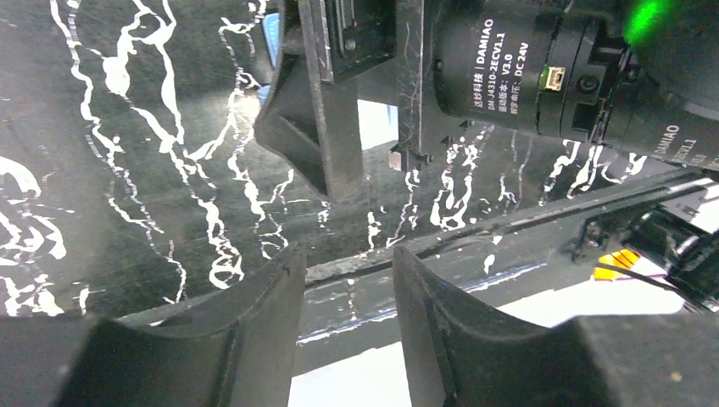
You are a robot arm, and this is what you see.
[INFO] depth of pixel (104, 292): 285 millimetres
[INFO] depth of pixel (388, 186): 318 millimetres
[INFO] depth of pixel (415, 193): 332 millimetres
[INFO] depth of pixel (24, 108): 207 millimetres
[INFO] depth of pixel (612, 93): 103 millimetres
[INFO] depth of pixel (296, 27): 129 millimetres
